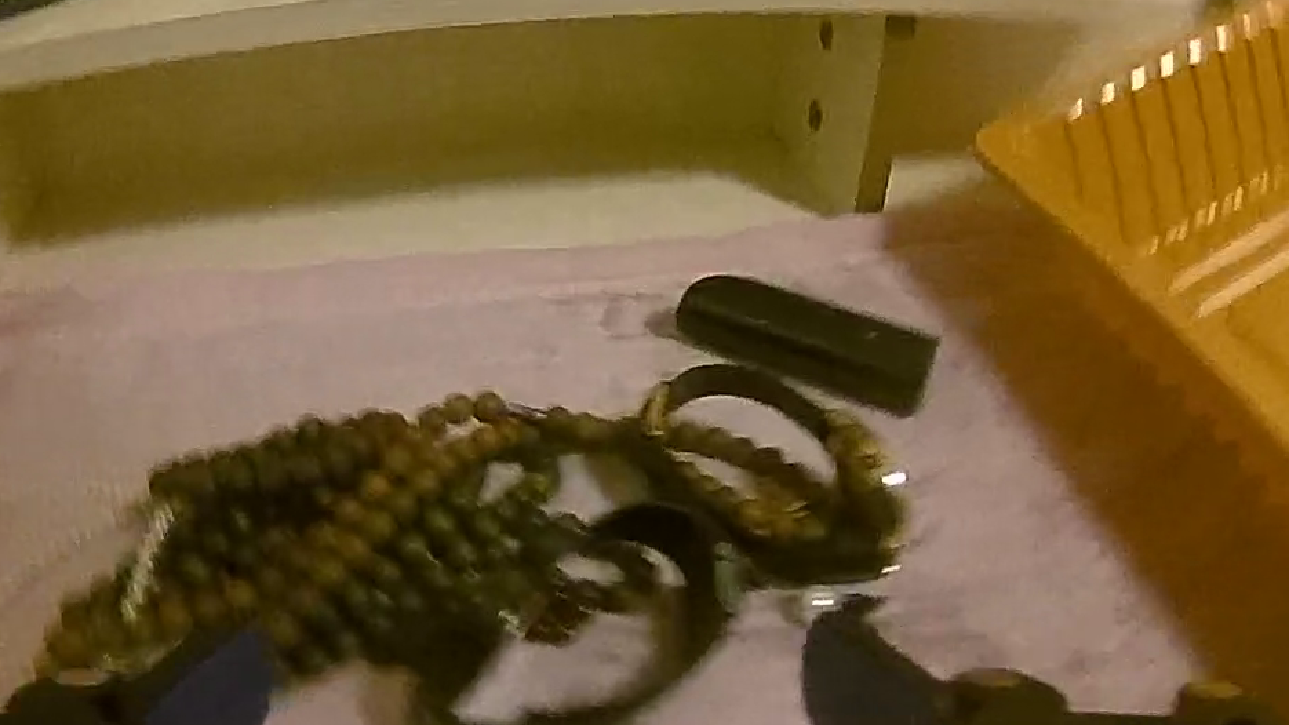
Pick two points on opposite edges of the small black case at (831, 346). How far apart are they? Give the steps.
Real size ≈ 7.3 cm
Edge pixels: (681, 295), (927, 380)
Size in pixels = √((927 − 681)² + (380 − 295)²) = 260 px
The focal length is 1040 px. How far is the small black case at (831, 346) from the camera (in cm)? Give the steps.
Distance = focal length × real size / size in pixels = 1040 × 7.3 / 260 = 29.2 cm
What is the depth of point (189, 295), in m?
0.312
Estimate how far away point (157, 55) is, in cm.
27.7
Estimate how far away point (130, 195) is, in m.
0.382
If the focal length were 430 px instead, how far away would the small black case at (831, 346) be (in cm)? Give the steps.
Distance = focal length × real size / size in pixels = 430 × 7.3 / 260 = 12.1 cm
